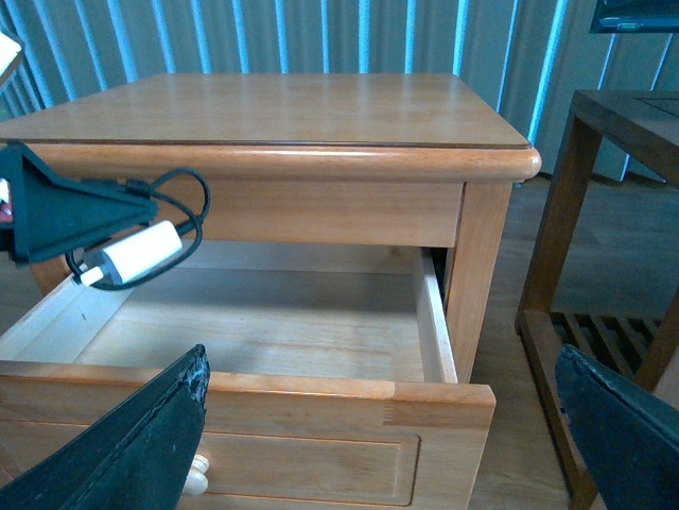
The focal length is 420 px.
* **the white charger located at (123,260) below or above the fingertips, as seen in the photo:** above
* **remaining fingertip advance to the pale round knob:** 3.3 inches
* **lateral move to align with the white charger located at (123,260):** left 4.6 inches
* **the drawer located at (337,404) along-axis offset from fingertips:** 3.6 inches
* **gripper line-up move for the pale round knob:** left 3.9 inches and down 7.2 inches
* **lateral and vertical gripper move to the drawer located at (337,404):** left 0.4 inches and down 4.8 inches
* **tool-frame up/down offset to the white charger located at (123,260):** down 1.4 inches
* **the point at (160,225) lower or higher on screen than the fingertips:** higher
